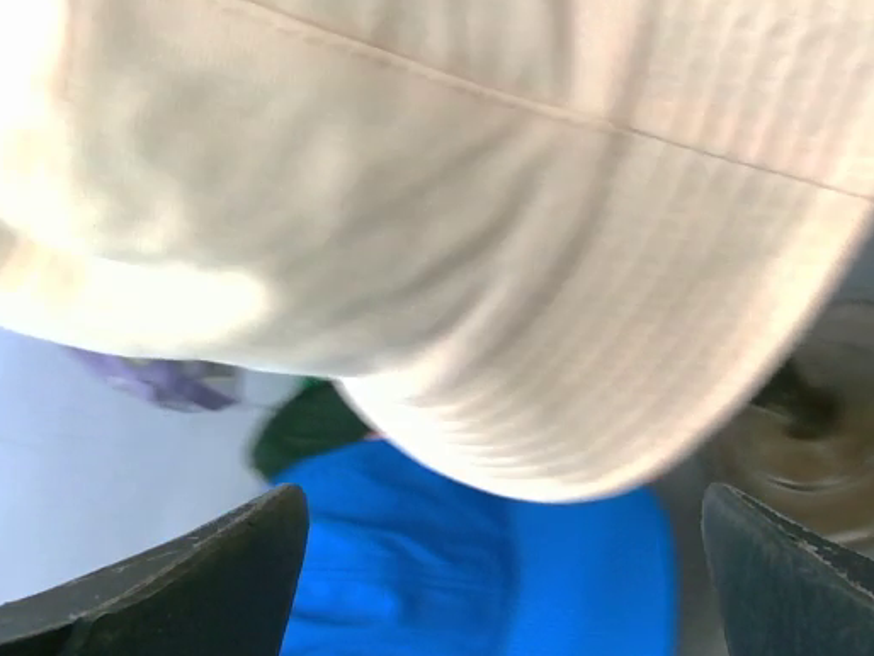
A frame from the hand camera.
Question: If the gripper ignored the item closer to the image's top edge, which of the beige bucket hat at (548, 221) or the blue hat at (473, 629) would it pick?
Answer: the blue hat

Question: Would the camera flash's light be stronger by the time it reached the blue hat at (473, 629) than at the beige bucket hat at (548, 221)?
Answer: no

Question: If the blue hat at (473, 629) and the beige bucket hat at (548, 221) swapped places, would the blue hat at (473, 629) look smaller to the camera afterward?
Answer: no

